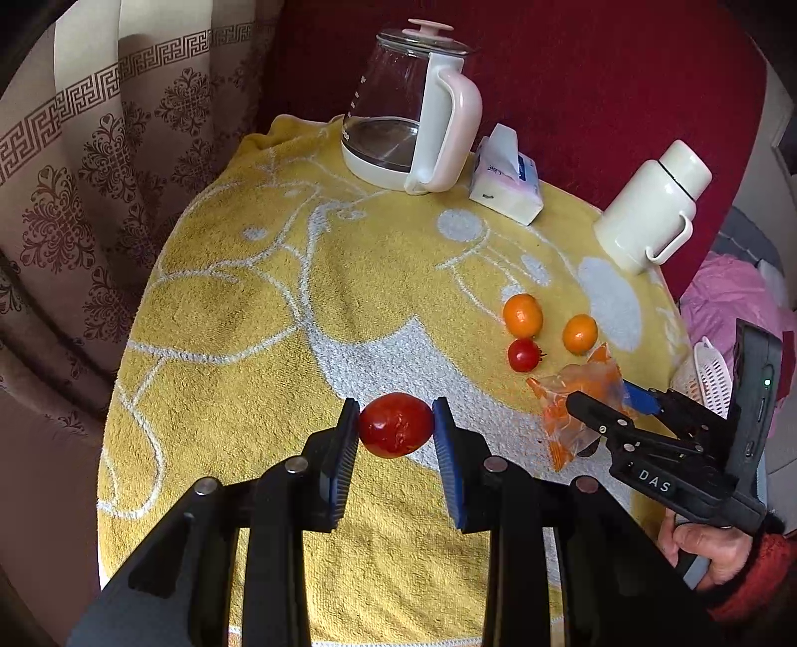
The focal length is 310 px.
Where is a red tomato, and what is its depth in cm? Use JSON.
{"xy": [397, 423], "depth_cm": 10.9}
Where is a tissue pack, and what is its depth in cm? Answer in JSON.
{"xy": [504, 182], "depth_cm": 32.8}
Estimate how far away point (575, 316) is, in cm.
27.4
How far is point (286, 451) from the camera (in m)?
0.182
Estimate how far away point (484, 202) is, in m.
0.359
